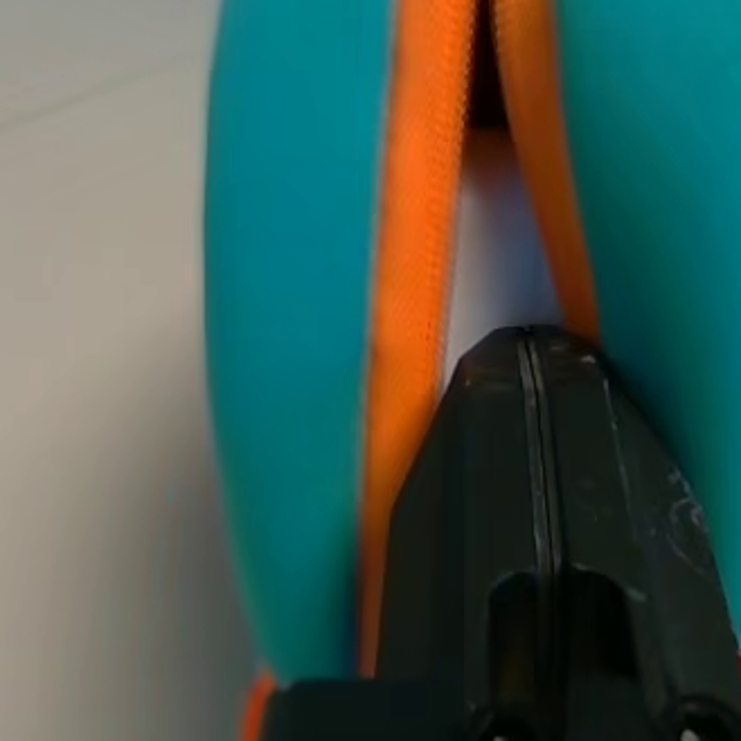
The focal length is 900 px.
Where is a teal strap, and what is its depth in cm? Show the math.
Position in the image: (305, 57)
Endpoints: (205, 219), (374, 232)
Size in pixels = sqrt((374 - 205)**2 + (232 - 219)**2) = 169 px
Real size ~ 2.1 cm
Depth = focal length * real size / size in pixels = 900 * 2.1 / 169 = 11.2 cm
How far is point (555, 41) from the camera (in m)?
0.101
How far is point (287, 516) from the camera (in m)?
0.113
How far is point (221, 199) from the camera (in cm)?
10.8
